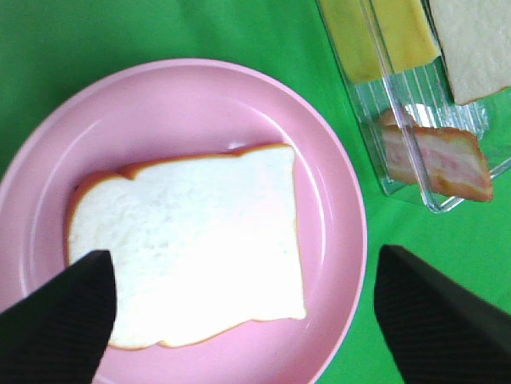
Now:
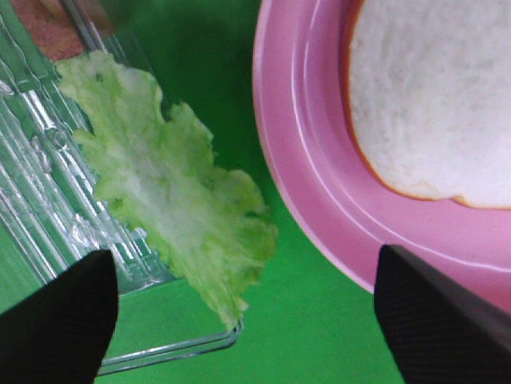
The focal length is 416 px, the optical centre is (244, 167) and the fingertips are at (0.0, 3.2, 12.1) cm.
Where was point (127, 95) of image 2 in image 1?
out of view
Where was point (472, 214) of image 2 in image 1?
[171, 352]
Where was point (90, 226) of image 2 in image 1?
out of view
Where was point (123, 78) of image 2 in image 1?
out of view
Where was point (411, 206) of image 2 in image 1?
[127, 357]
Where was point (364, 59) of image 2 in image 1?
[81, 248]
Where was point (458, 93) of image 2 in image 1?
[149, 265]
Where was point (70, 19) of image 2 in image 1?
out of view
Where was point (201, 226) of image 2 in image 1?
out of view
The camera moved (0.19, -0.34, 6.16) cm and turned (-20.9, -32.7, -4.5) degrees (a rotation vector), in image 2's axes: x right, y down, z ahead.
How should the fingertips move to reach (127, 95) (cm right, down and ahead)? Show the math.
Match in image 1: out of view, so can't triangulate
Depth by eye ≈ 13.7 cm
Right of the camera = (x − centre x) × depth / focal length = (127 − 244) × 13.7 / 416 = -3.9 cm
Down from the camera = (y − centre y) × depth / focal length = (95 − 167) × 13.7 / 416 = -2.4 cm
From the fingertips = (right, down, depth) − fingertips = (-3.9, -2.4, 13.7) − (0.0, 3.2, 12.1) = (-3.9, -5.6, 1.6) cm
Would closing now pinch that exact spot? no
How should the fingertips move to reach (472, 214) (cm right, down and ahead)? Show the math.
Match in image 1: (171, 352)
Lens distortion: too large to triangulate
Depth by eye ≈ 17.8 cm
Right of the camera ≈ 9.6 cm
Down from the camera ≈ 2.0 cm
From the fingertips = (right, down, depth) − fingertips = (9.6, 2.0, 17.8) − (0.0, 3.2, 12.1) = (9.6, -1.2, 5.7) cm
Would closing now pinch that exact spot? no
